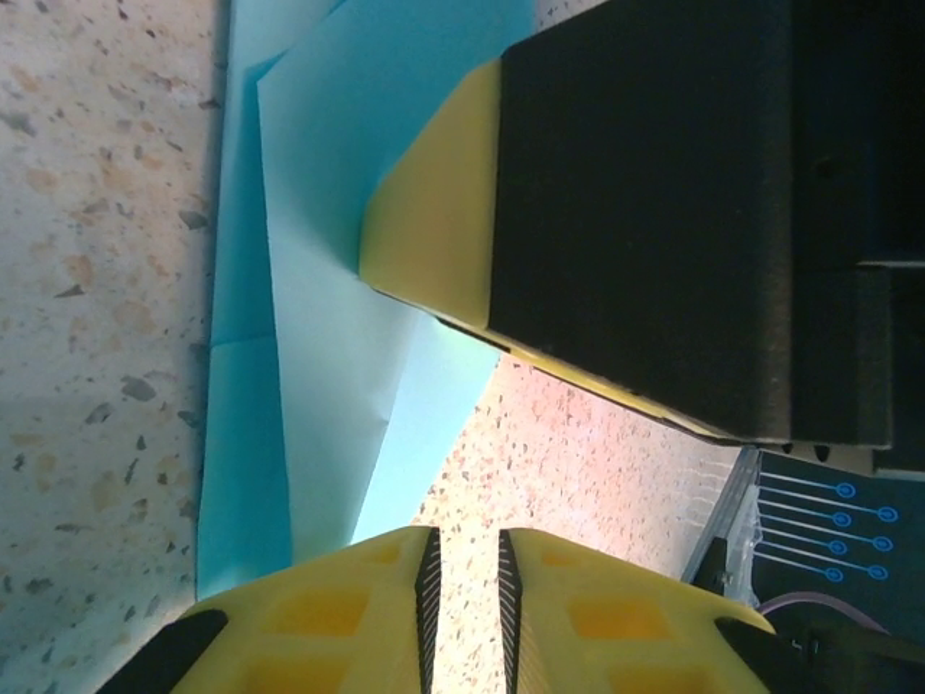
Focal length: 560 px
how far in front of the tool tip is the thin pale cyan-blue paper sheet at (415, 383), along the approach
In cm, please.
The thin pale cyan-blue paper sheet at (415, 383) is 4.6 cm ahead.
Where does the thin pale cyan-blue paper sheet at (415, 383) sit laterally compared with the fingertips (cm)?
From here, 1.3 cm to the left.
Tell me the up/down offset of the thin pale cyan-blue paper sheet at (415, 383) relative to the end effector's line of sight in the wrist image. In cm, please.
About 0.5 cm up.
